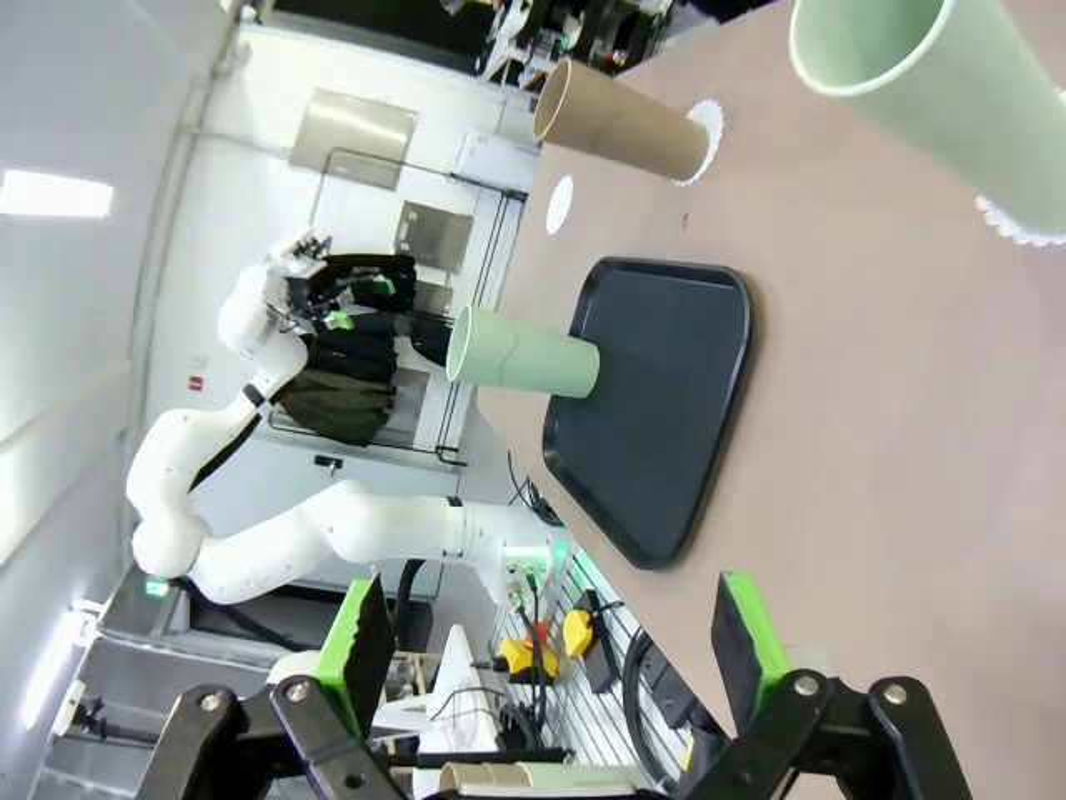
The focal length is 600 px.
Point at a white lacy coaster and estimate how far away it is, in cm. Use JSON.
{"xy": [708, 115], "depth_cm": 53.8}
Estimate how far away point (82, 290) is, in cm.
254.4
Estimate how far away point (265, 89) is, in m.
3.524
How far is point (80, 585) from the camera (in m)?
2.986
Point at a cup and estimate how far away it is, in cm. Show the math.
Position in the image: (493, 350)
Endpoints: (451, 341), (598, 370)
Apparent span = √((598 - 451)² + (370 - 341)²) = 150 px
True span ≈ 17.0 cm
Distance from the camera = focal length · true span / apparent span = 600 · 17.0 / 150 = 68.0 cm
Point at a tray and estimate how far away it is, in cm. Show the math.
Position in the image: (635, 450)
Endpoints: (607, 534), (682, 264)
Apparent span = √((682 - 607)² + (534 - 264)²) = 280 px
True span ≈ 26.4 cm
Distance from the camera = focal length · true span / apparent span = 600 · 26.4 / 280 = 56.6 cm
